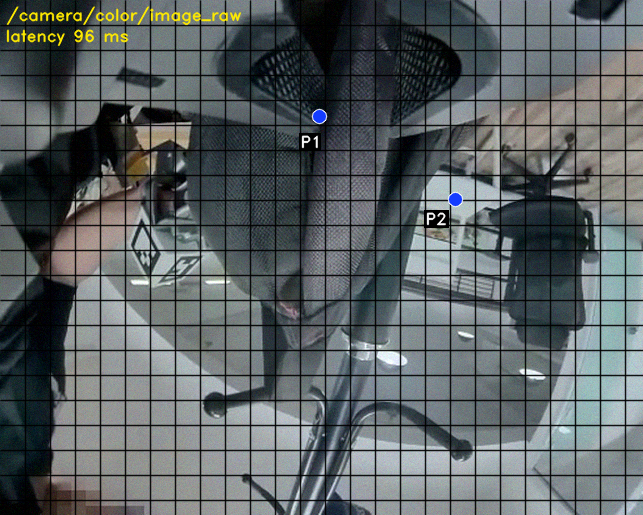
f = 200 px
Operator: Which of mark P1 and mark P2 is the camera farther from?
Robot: mark P2
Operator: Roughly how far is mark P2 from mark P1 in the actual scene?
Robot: 1.050 m
